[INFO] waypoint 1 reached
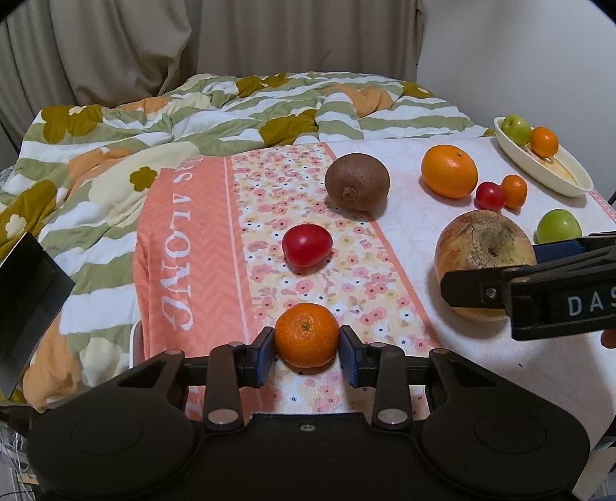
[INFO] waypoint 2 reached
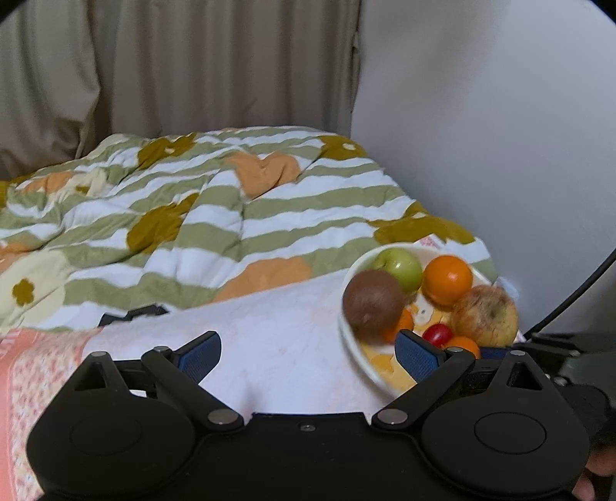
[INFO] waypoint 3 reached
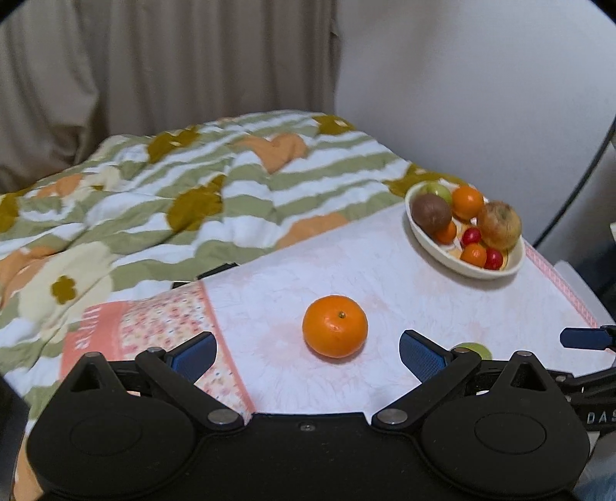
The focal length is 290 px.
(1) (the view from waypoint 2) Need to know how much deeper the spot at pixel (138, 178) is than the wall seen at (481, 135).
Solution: About 111 mm further away.
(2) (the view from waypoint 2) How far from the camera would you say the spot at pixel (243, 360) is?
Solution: I'd say 242 mm.
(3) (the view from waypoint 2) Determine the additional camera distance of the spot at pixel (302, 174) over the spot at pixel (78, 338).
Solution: 588 mm.
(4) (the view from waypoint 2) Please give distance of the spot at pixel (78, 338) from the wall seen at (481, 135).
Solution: Roughly 970 mm in a straight line.
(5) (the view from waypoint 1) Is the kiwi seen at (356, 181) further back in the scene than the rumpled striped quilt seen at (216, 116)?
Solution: Nope
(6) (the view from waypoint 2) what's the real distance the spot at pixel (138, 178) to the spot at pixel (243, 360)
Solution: approx 792 mm
